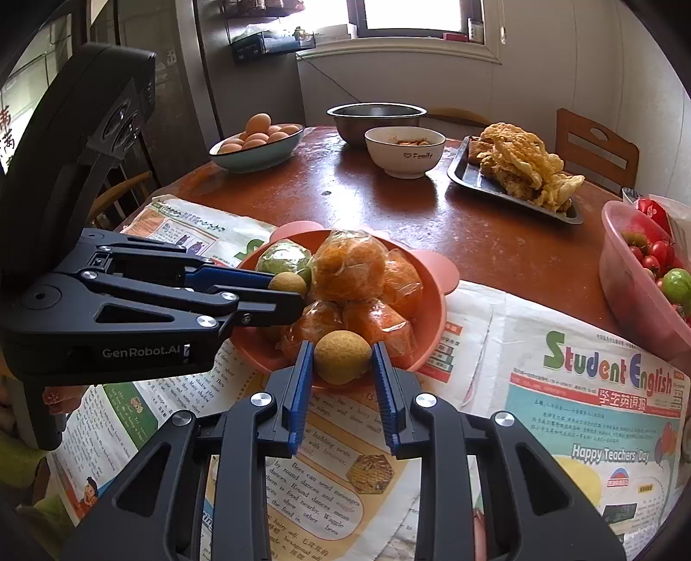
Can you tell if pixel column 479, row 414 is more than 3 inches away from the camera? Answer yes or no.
yes
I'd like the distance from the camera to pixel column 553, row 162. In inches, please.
9.7
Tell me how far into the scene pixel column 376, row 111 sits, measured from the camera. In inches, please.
18.6
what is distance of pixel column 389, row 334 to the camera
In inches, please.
5.1
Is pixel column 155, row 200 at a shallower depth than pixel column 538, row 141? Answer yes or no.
no
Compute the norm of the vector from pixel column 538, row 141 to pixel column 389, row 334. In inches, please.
14.4
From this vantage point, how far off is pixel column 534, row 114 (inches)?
27.5
